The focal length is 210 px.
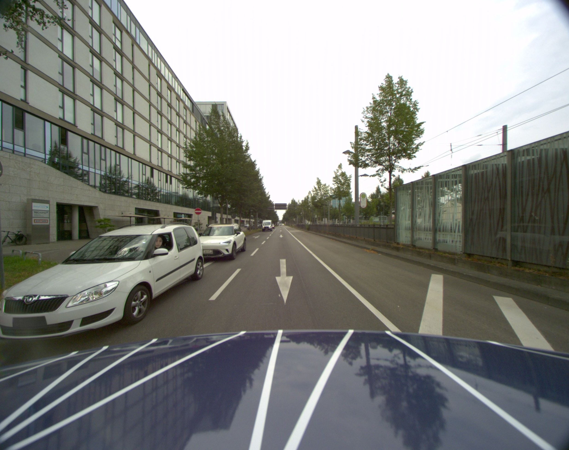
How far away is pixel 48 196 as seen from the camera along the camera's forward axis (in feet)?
54.7

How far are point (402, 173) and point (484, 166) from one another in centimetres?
526

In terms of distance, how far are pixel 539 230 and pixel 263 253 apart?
9.88 metres

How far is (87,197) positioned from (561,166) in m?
29.4

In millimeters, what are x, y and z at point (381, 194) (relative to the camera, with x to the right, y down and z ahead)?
(27682, -8737, 59981)

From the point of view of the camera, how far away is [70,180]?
60.7 ft

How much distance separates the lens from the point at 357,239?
48.2ft

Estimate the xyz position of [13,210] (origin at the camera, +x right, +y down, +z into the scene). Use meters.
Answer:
(-19.16, -1.05, 14.44)

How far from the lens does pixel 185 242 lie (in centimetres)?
544

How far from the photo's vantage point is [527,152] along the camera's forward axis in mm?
4566

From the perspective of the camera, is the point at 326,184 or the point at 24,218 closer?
the point at 24,218

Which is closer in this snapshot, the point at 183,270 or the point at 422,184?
the point at 183,270

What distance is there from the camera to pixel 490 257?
5482 mm

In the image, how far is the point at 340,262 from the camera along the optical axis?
853cm

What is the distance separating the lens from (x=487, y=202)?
18.3 feet

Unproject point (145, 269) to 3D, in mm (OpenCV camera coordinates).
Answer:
(-2493, 794, 3707)

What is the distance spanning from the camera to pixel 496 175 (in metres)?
5.36

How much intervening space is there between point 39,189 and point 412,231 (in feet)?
84.0

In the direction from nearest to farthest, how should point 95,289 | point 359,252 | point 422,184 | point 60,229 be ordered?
point 95,289 < point 422,184 < point 359,252 < point 60,229

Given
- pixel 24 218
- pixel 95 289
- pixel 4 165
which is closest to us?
pixel 95 289

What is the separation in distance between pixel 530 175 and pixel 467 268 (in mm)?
2569

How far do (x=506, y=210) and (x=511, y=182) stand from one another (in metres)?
0.73
